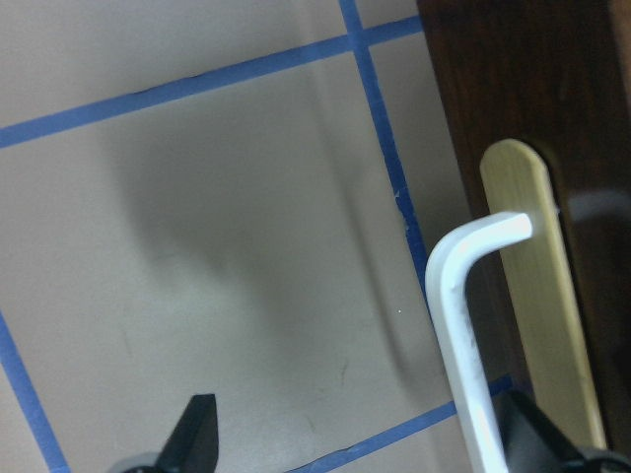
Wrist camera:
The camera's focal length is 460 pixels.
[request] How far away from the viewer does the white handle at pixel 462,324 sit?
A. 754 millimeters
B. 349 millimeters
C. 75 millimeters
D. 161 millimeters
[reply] D
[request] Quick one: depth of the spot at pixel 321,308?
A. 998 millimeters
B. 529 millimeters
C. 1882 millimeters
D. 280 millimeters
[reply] D
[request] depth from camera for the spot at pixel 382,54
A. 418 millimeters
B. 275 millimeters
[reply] B
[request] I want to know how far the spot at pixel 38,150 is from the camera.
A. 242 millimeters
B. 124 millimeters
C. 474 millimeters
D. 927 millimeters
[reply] A
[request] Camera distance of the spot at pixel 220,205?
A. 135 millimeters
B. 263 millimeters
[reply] B
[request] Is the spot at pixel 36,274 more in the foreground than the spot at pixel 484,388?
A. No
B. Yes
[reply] A
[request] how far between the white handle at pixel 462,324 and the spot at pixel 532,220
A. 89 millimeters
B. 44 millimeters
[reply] B
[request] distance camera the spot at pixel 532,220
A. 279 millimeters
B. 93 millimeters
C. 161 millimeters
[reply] C
